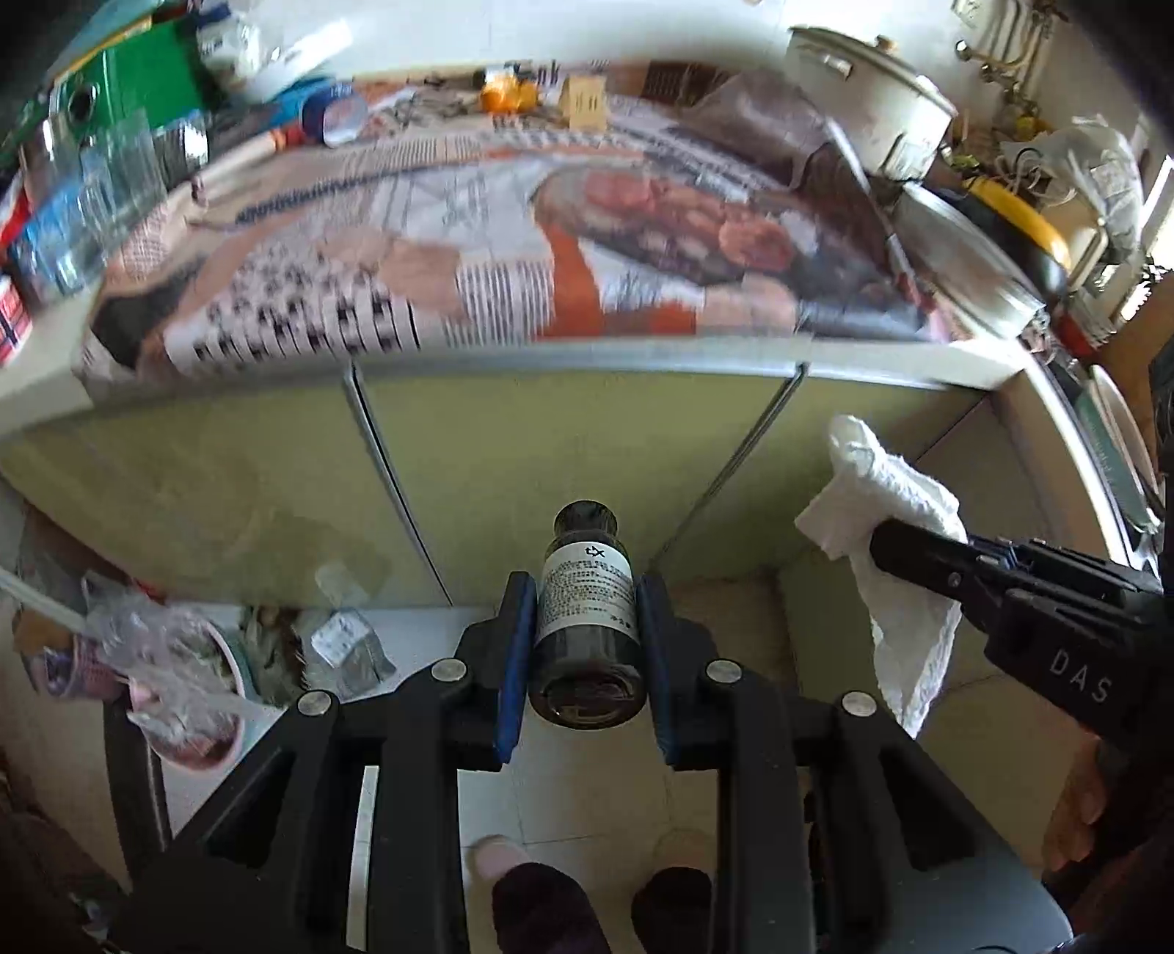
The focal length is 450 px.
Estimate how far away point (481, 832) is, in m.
0.609
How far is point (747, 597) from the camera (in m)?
0.880
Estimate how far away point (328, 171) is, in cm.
26.7
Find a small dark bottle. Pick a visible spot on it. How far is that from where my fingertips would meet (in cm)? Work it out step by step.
Where the fingertips would meet: at (587, 591), depth: about 13.1 cm
Small dark bottle: at (588, 657), depth: about 8.7 cm
Ahead = object depth - fingertip depth = 8.7 - 13.1 = -4.4 cm
Right of the fingertips: about 0.0 cm
Down from the fingertips: about 0.3 cm
Total distance = sqrt(ahead^2 + right^2 + down^2) = sqrt((-4.4)^2 + 0.0^2 + 0.3^2) = 4.4 cm
